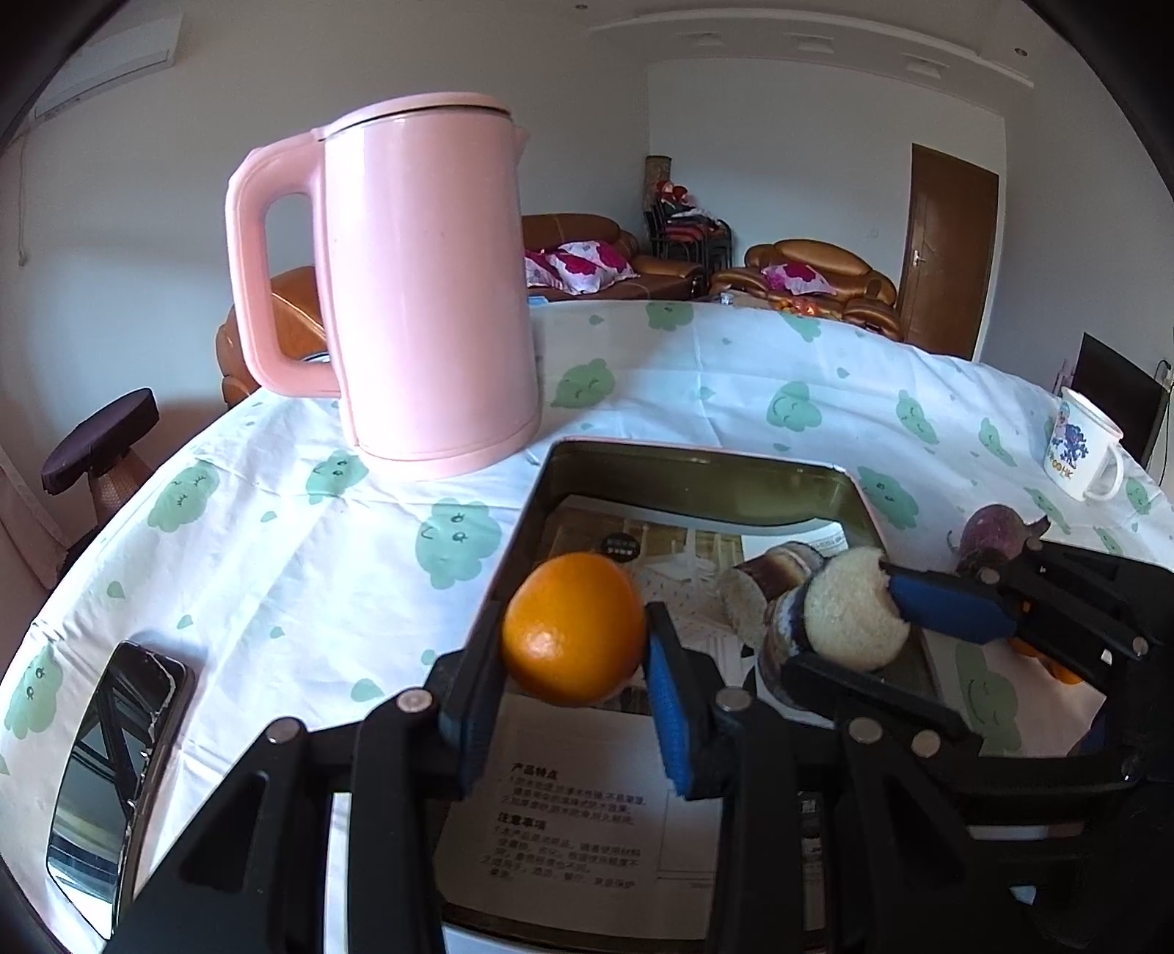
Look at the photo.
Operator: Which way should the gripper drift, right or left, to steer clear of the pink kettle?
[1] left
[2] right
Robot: 2
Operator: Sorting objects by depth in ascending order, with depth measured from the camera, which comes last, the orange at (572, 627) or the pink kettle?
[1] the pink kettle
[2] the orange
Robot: 1
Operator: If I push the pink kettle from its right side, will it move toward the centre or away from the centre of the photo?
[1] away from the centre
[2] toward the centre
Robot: 1
